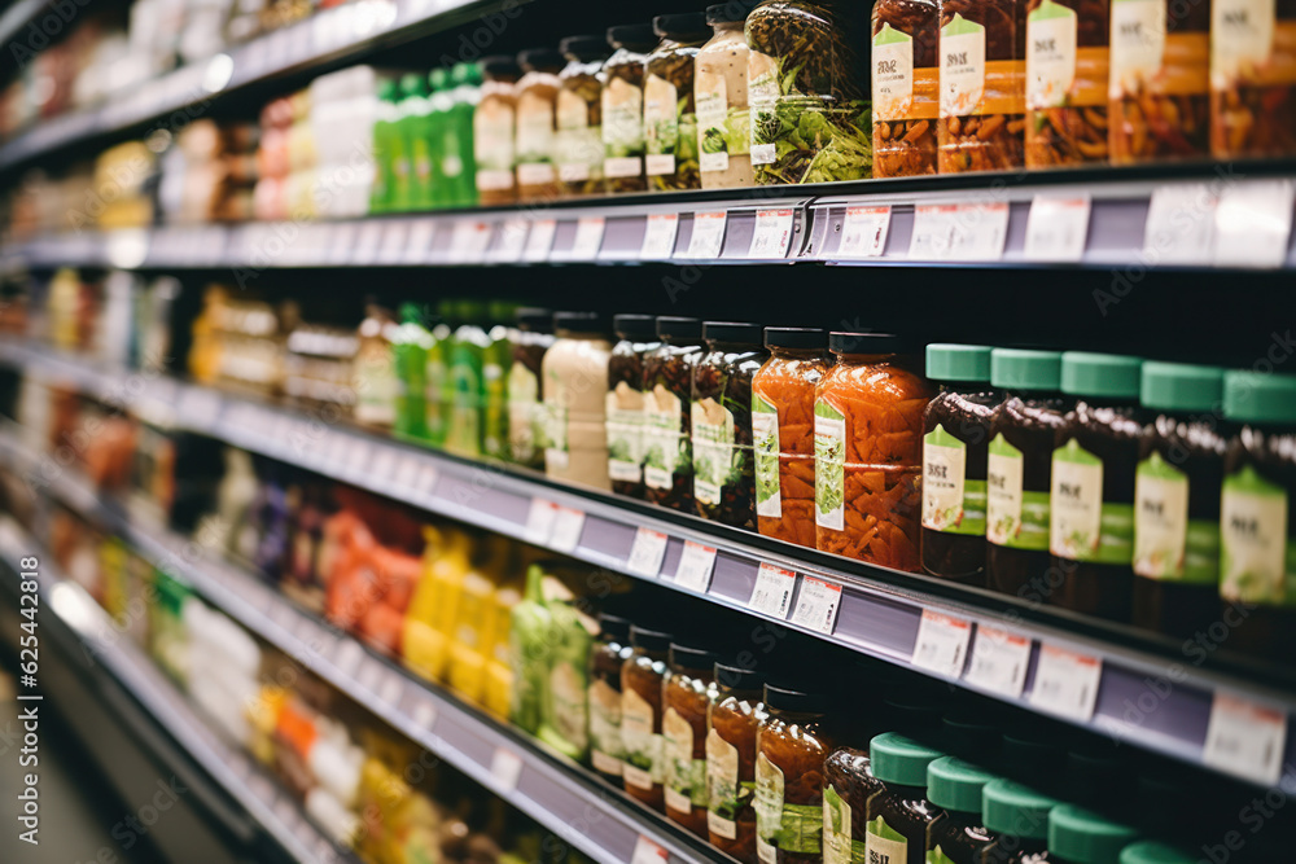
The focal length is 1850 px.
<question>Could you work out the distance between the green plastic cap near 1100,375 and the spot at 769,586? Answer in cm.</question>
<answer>approximately 37.0 cm</answer>
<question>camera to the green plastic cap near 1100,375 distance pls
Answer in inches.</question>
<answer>approximately 45.4 in</answer>
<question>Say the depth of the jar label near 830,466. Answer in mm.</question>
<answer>approximately 1388 mm</answer>
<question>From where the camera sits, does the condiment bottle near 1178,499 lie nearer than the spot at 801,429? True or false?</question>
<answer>true</answer>
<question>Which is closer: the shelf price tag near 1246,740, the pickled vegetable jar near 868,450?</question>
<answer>the shelf price tag</answer>
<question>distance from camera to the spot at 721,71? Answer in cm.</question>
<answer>approximately 152.8 cm</answer>
